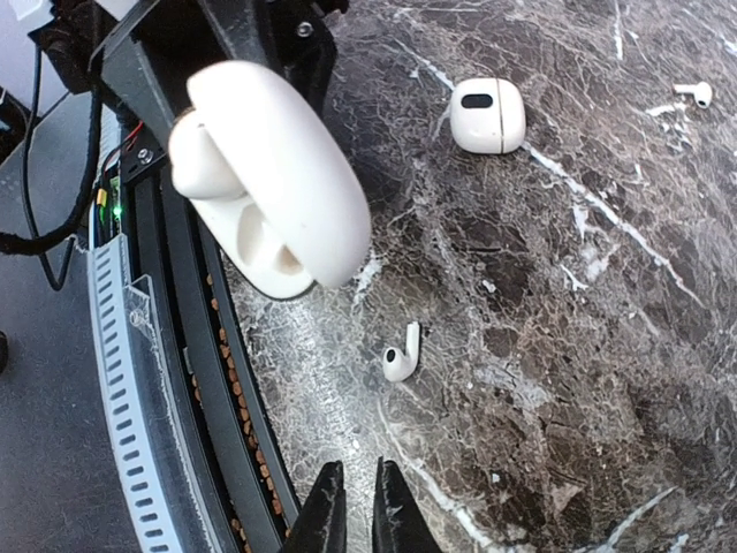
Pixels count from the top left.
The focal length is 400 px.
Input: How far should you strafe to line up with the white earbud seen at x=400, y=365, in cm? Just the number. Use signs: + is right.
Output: 2.0
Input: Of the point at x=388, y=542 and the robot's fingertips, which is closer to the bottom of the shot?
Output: the point at x=388, y=542
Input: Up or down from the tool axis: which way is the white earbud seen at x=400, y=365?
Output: down
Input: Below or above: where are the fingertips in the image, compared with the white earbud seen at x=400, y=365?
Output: below
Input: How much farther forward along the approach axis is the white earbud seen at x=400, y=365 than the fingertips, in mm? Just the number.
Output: 91
